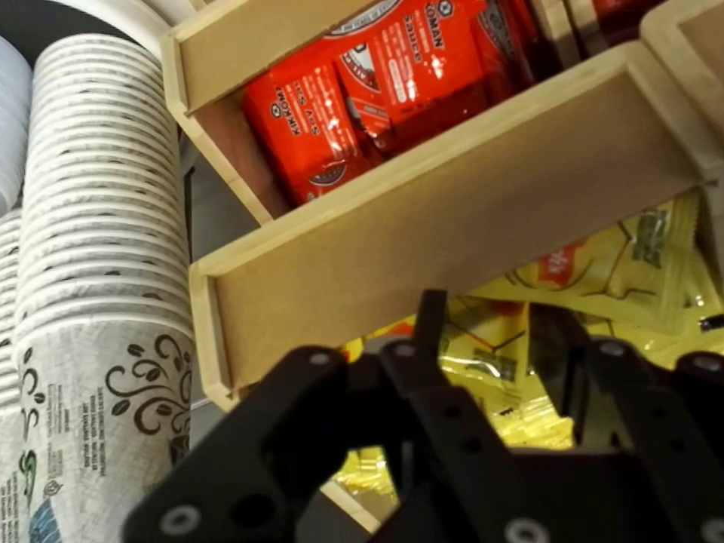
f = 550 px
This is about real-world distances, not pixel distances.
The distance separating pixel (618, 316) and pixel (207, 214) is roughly 16 inches.
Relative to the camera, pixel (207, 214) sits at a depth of 20 inches.
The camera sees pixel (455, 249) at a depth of 7 inches.
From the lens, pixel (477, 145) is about 7 inches away.
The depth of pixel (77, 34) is 15 inches.
